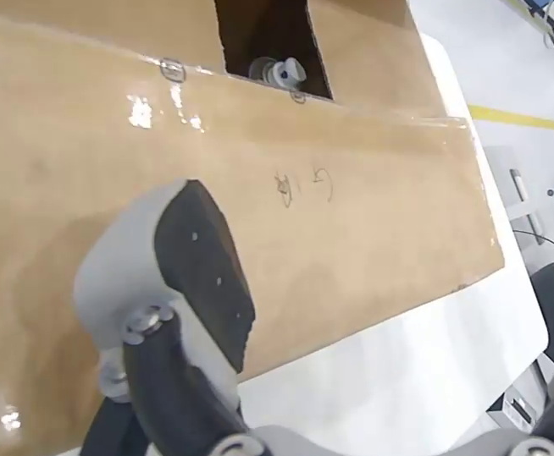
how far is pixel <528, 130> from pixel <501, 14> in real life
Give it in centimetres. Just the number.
132.7
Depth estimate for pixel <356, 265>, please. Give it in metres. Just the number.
0.193
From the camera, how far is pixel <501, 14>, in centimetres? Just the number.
321.0
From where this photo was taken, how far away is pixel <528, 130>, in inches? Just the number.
107.0
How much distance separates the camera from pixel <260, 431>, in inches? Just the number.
2.7
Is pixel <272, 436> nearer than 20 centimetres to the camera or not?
yep
